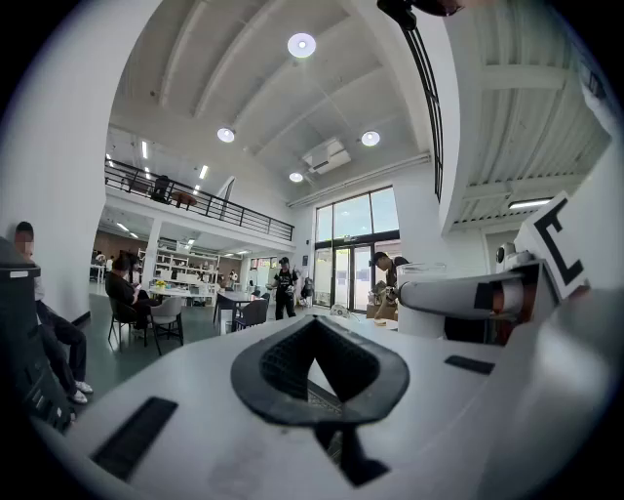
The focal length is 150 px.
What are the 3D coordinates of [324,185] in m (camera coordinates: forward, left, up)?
(5.761, -0.472, 2.536)

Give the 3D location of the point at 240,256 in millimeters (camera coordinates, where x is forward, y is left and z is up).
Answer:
(7260, 3792, -498)

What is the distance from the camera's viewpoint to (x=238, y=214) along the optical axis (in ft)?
16.07

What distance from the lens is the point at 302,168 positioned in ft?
18.55

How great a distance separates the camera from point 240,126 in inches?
147.29

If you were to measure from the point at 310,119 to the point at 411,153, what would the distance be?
10.916 feet

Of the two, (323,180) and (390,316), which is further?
(323,180)

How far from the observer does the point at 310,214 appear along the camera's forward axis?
6303 millimetres

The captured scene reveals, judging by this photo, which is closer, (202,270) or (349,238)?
(202,270)

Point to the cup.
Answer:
[418, 321]

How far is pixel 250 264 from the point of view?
287.63 inches

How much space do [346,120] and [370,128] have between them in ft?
2.56

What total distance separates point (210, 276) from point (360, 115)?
21.849 feet

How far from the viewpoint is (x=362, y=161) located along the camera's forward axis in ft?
15.84

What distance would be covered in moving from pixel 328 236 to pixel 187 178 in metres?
6.58

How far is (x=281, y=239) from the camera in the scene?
5.84m

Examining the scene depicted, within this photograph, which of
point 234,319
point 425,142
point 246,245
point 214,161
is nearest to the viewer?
point 234,319

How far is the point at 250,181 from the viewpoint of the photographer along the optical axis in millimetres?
5217
